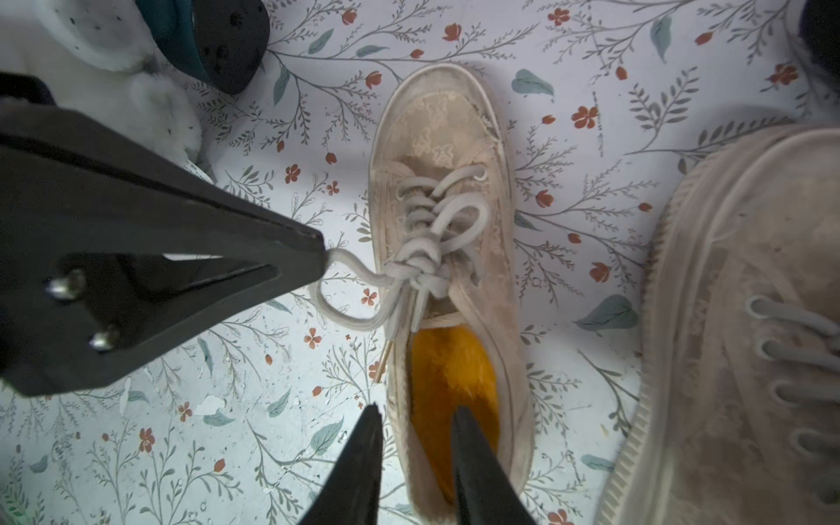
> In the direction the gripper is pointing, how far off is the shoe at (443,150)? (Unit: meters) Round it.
Around 0.13 meters.
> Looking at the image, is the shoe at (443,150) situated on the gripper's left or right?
Right.
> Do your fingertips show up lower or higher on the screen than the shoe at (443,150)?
Lower.
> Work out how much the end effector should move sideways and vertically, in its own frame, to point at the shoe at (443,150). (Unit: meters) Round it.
Right 0.02 meters and up 0.06 meters.
